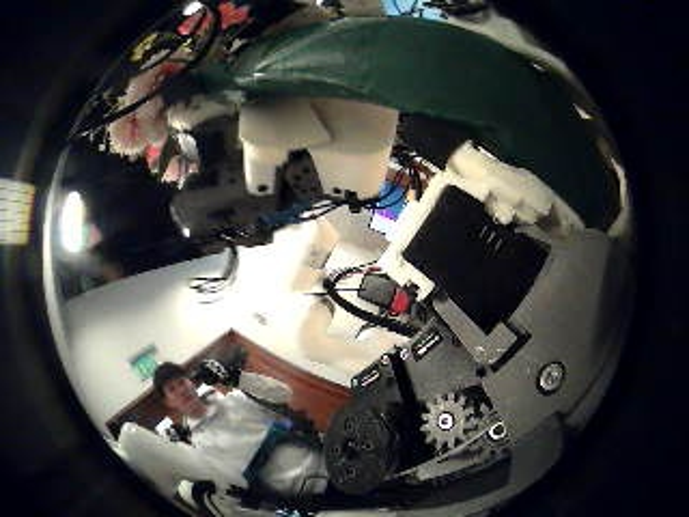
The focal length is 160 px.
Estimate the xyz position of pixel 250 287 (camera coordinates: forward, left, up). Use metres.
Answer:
(1.851, 1.103, -0.406)

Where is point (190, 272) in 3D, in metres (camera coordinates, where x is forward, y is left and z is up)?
(1.695, 2.014, -0.237)

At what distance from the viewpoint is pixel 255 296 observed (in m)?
1.783

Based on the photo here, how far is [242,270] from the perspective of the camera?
78.59 inches

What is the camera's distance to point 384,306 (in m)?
2.111

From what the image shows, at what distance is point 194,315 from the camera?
1275 mm

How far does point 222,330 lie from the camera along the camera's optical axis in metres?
1.314

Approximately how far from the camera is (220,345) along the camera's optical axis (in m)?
1.129

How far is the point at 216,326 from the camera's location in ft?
4.313

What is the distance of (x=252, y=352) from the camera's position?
128.8 centimetres

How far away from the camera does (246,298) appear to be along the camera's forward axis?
1.729 m
